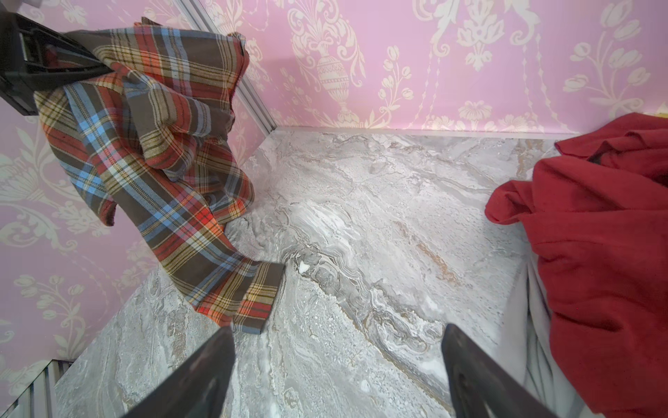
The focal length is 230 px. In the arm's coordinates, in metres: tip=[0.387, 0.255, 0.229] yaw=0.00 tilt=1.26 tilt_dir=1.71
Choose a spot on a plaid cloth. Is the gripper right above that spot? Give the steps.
Plaid cloth: at (137, 125)
Going straight down, the gripper lands at: (411, 400)
Error right in the image ≈ -0.219 m
Error up in the image ≈ 0.217 m
Image right, in the arm's axes = (cos(yaw), sin(yaw)) = (cos(0.00), sin(0.00)) = (1.000, 0.000)
Image up, in the arm's axes = (-sin(yaw), cos(yaw)) = (0.000, 1.000)
Move = error right * image right + error up * image up = -0.219 * (1.000, 0.000) + 0.217 * (0.000, 1.000) = (-0.219, 0.217) m
Target = tip + move = (0.387, 0.255) + (-0.219, 0.217) = (0.168, 0.472) m
Length of the move = sqrt((-0.219)^2 + 0.217^2) = 0.308 m
Lined up (within 0.02 m)? 0.308 >= 0.02, so no
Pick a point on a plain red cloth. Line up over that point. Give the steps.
Plain red cloth: at (590, 209)
Going straight down, the gripper lands at: (411, 400)
Error right in the image ≈ 0.193 m
Error up in the image ≈ 0.109 m
Image right, in the arm's axes = (cos(yaw), sin(yaw)) = (cos(0.00), sin(0.00)) = (1.000, 0.000)
Image up, in the arm's axes = (-sin(yaw), cos(yaw)) = (0.000, 1.000)
Move = error right * image right + error up * image up = 0.193 * (1.000, 0.000) + 0.109 * (0.000, 1.000) = (0.193, 0.109) m
Target = tip + move = (0.387, 0.255) + (0.193, 0.109) = (0.580, 0.364) m
Length of the move = sqrt(0.193^2 + 0.109^2) = 0.222 m
Lined up before the move (within 0.02 m)? 0.222 >= 0.02, so no
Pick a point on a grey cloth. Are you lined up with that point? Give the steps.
Grey cloth: at (525, 359)
Going straight down, the gripper lands at: (411, 400)
Error right in the image ≈ 0.110 m
Error up in the image ≈ 0.021 m
Image right, in the arm's axes = (cos(yaw), sin(yaw)) = (cos(0.00), sin(0.00)) = (1.000, 0.000)
Image up, in the arm's axes = (-sin(yaw), cos(yaw)) = (0.000, 1.000)
Move = error right * image right + error up * image up = 0.110 * (1.000, 0.000) + 0.021 * (0.000, 1.000) = (0.110, 0.021) m
Target = tip + move = (0.387, 0.255) + (0.110, 0.021) = (0.497, 0.276) m
Length of the move = sqrt(0.110^2 + 0.021^2) = 0.112 m
Lined up (within 0.02 m)? 0.112 >= 0.02, so no
